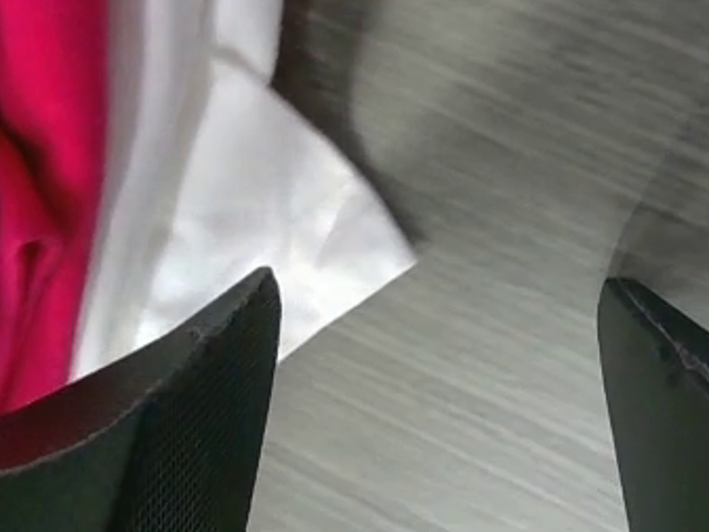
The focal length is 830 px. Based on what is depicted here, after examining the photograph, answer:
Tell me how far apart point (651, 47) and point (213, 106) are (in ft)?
0.233

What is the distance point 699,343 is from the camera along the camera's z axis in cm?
10.6

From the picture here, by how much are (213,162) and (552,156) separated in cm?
5.8

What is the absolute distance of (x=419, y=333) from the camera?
0.175 m

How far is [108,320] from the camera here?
14.6 cm

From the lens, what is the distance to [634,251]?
14.1cm

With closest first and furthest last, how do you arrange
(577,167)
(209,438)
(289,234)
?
(209,438), (577,167), (289,234)

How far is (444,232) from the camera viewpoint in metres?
0.158

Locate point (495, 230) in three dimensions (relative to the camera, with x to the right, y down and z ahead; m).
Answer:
(0.026, -0.007, 0.152)

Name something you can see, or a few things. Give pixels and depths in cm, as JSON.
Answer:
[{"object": "white t-shirt", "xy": [211, 1], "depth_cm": 12.2}]

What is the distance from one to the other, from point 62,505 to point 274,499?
0.164 metres

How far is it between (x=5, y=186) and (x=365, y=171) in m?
0.066

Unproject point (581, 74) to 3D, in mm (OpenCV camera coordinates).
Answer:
(37, -31, 129)

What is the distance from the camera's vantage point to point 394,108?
0.488 feet

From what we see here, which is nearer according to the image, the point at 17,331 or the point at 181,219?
the point at 17,331

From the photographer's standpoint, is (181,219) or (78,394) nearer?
(78,394)

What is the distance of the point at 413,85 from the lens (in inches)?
5.69

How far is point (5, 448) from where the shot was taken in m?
0.082
